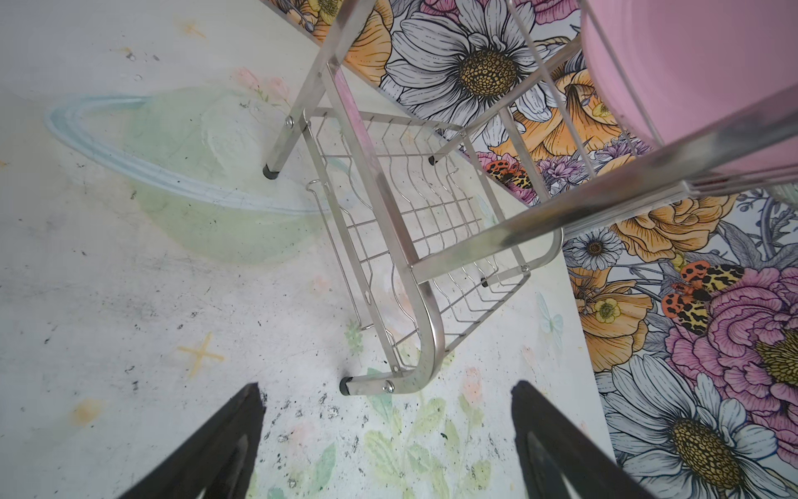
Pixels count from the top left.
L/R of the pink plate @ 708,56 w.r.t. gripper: right
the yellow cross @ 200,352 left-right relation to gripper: left
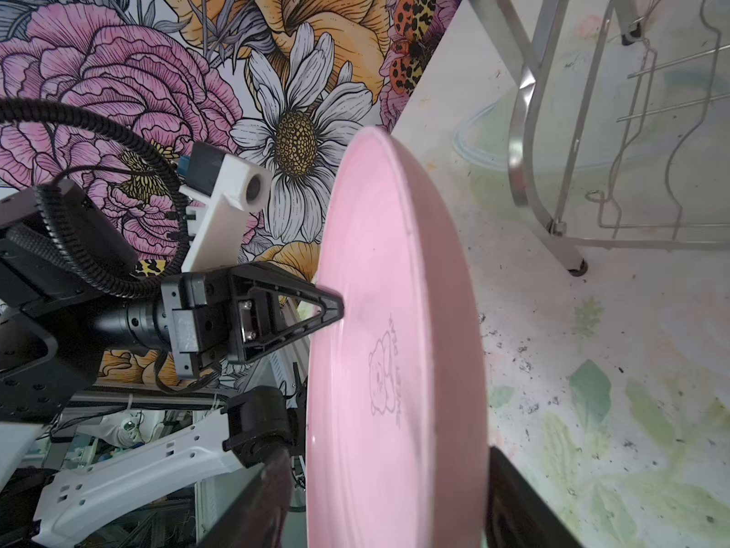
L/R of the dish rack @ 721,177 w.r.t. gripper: right
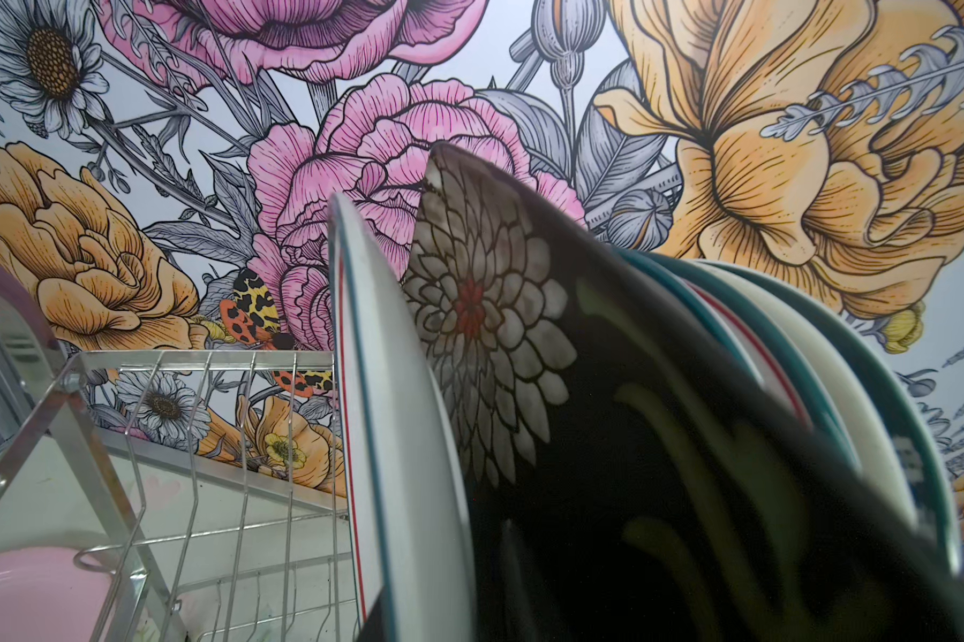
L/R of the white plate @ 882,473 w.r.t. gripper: right
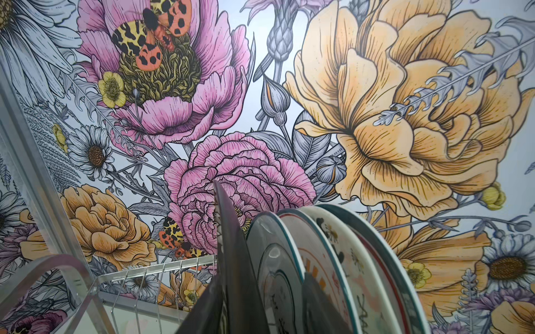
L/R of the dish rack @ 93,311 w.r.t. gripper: left
